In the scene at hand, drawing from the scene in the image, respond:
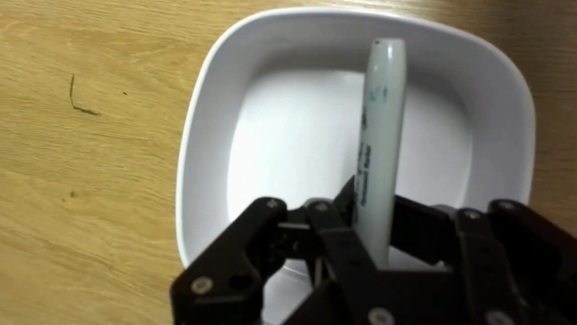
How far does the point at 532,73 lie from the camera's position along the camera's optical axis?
0.676ft

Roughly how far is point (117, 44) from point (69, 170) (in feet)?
0.373

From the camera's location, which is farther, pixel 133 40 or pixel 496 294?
pixel 133 40

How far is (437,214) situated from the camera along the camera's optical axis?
0.429ft

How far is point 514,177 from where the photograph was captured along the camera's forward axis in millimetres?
163

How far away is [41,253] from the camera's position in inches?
11.55

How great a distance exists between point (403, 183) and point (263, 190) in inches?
3.89

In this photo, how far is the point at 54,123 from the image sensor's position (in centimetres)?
28.0

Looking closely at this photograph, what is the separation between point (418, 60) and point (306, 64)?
2.84 inches

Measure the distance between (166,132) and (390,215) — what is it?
193mm

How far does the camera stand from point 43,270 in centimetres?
29.4

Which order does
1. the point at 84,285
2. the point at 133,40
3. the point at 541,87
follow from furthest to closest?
the point at 84,285
the point at 133,40
the point at 541,87

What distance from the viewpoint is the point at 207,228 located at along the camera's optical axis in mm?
215

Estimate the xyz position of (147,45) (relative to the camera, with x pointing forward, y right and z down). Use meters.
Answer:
(0.257, -0.111, -0.091)

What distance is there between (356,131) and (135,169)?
0.178m

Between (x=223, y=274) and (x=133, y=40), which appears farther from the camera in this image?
(x=133, y=40)

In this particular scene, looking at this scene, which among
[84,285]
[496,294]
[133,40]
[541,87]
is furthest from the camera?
[84,285]

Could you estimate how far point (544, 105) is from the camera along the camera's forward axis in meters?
0.206

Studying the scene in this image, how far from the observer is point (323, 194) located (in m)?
0.235

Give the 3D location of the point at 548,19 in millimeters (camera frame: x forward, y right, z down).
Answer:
(202, 157, -88)

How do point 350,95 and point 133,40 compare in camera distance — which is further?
point 133,40

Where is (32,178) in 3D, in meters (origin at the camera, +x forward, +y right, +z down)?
(0.289, -0.226, 0.013)

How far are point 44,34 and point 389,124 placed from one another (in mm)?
298
